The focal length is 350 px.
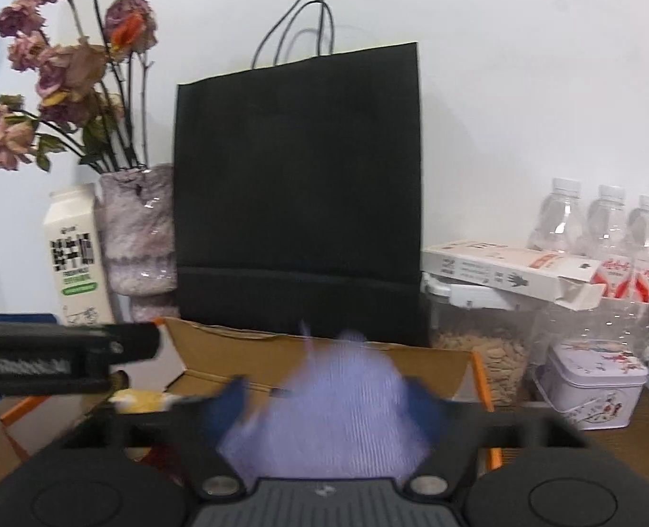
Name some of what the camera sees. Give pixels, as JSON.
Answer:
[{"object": "blurred purple cloth", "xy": [331, 412]}]

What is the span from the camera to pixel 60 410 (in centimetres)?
21.1

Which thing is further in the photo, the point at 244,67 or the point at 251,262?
the point at 244,67

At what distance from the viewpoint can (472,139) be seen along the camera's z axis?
1.131ft

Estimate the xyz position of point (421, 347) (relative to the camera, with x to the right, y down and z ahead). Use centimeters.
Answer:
(8.2, 7.0, 28.5)

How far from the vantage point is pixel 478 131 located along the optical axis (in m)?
0.340

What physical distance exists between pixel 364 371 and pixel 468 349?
0.663ft

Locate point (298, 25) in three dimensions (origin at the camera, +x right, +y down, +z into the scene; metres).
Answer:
(-0.031, -0.295, 0.363)

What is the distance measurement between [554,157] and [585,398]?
25.3 cm

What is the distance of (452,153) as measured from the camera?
1.165 ft

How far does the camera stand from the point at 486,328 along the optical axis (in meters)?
0.288

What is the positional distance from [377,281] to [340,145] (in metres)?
0.116

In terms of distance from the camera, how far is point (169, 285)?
368 millimetres

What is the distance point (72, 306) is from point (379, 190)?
382 mm

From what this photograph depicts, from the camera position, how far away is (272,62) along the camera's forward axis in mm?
384

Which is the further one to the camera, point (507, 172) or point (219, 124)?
point (507, 172)

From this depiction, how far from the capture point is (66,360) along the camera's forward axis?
96 millimetres

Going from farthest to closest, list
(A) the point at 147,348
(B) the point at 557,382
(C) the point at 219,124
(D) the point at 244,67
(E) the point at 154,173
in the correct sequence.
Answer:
(D) the point at 244,67, (E) the point at 154,173, (C) the point at 219,124, (B) the point at 557,382, (A) the point at 147,348
